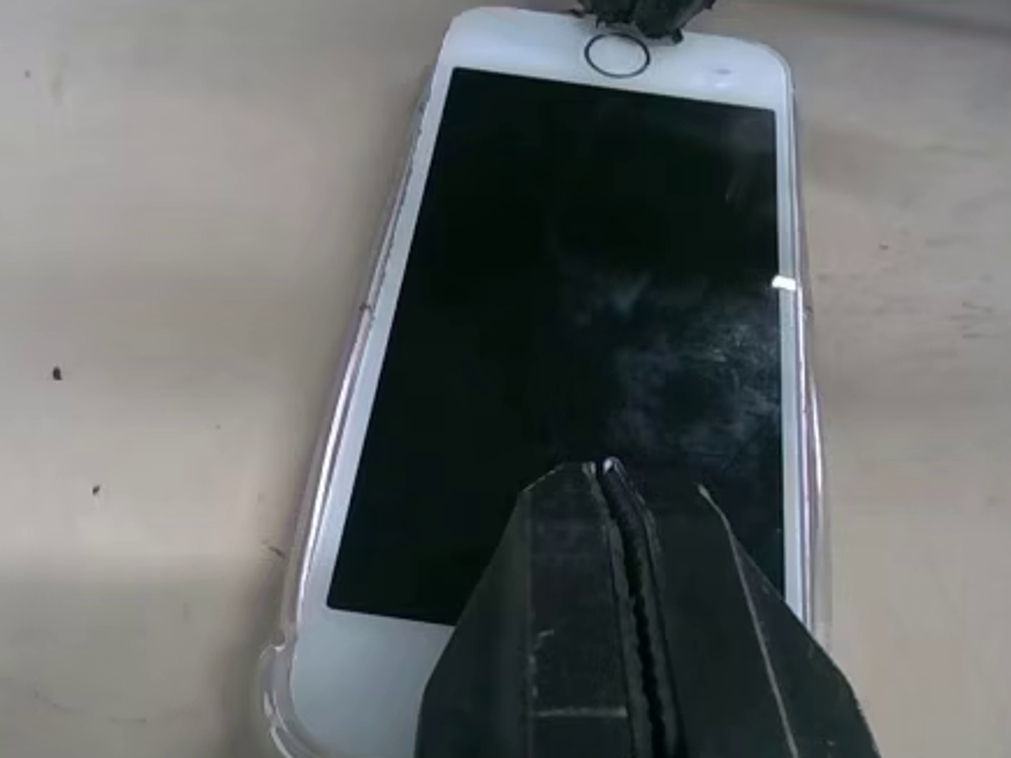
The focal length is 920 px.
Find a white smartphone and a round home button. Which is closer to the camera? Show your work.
White smartphone: pixel (587, 293), depth ≈ 12.1 cm
Round home button: pixel (617, 54), depth ≈ 14.4 cm
Comparison: 12.1 < 14.4
Closer to the camera: white smartphone
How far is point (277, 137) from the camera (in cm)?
14.4
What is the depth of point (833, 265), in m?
0.14
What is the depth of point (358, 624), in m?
0.10
